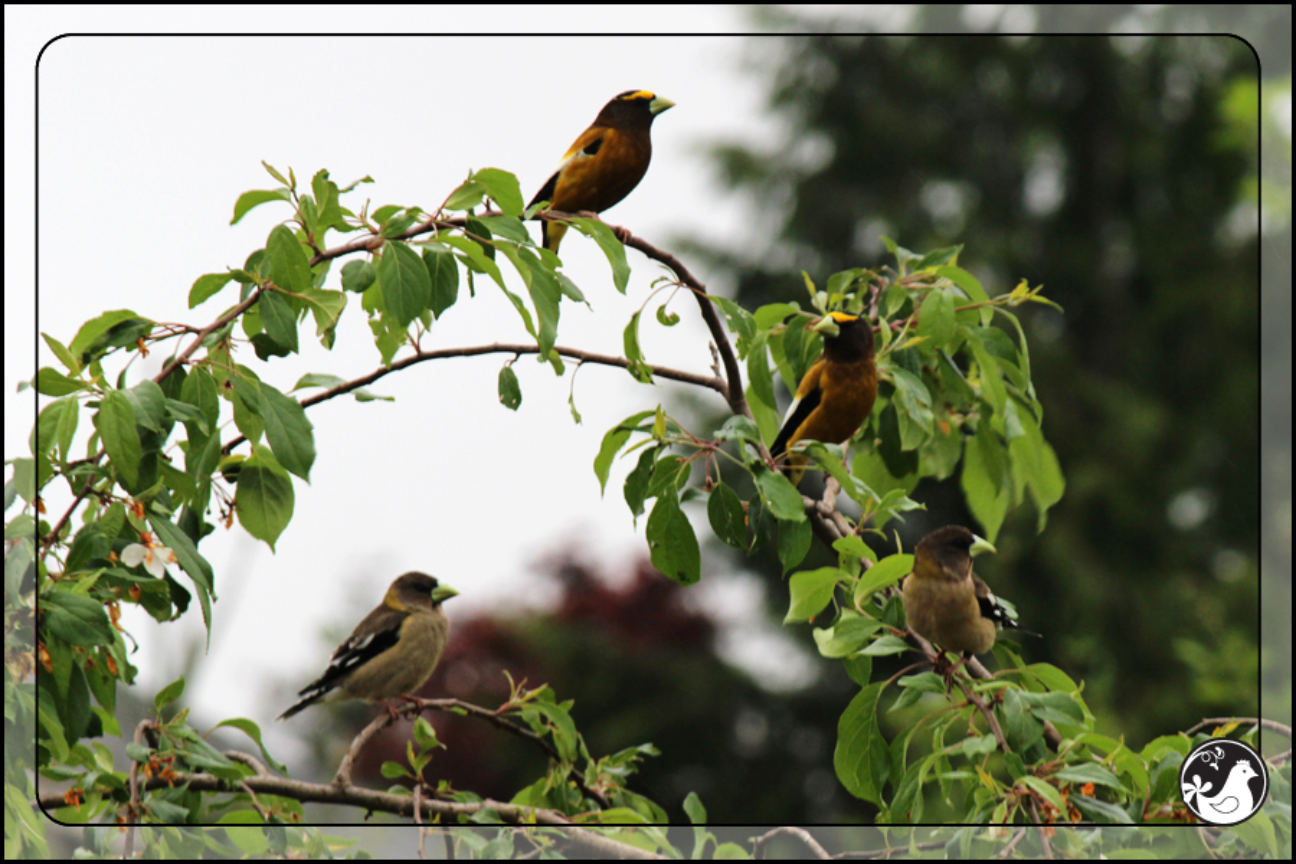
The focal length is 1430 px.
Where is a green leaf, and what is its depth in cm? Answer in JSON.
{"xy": [1036, 467], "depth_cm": 119.8}
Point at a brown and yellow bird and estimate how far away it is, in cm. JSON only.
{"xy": [388, 647], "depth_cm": 103.8}
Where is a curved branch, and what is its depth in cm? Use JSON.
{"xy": [497, 347], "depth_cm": 97.9}
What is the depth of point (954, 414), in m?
1.142
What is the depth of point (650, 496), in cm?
92.7
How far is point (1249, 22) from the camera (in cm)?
106.4
